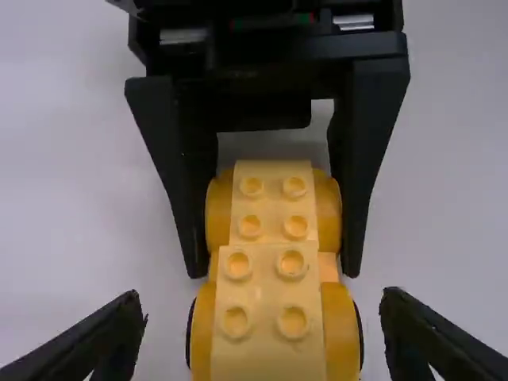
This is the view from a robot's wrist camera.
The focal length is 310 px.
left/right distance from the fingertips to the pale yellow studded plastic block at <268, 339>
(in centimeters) 0.2 to the right
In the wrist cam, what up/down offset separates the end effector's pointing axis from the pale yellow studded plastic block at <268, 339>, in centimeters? 0.6 down
